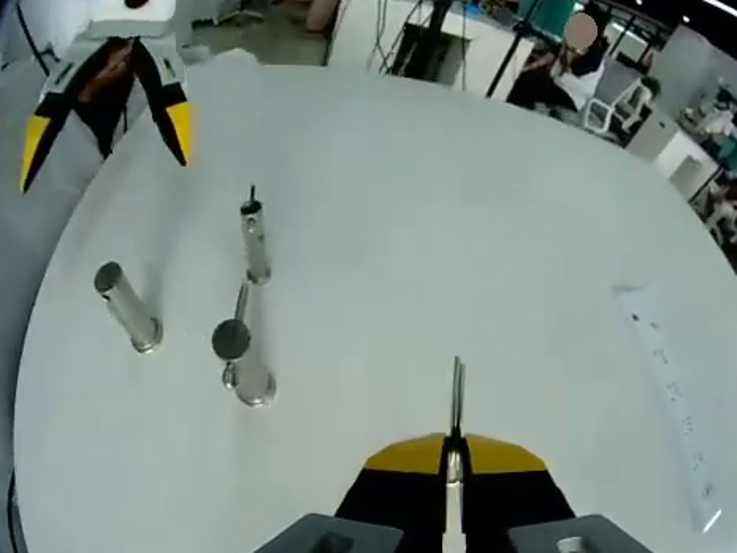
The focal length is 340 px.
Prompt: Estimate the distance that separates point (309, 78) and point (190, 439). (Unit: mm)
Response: 488 mm

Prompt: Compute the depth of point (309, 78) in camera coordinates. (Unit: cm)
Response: 45.1 cm

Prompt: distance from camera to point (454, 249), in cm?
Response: 28.0 cm

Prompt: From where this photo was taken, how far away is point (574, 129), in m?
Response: 0.585 m

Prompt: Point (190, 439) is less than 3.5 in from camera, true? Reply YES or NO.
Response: NO

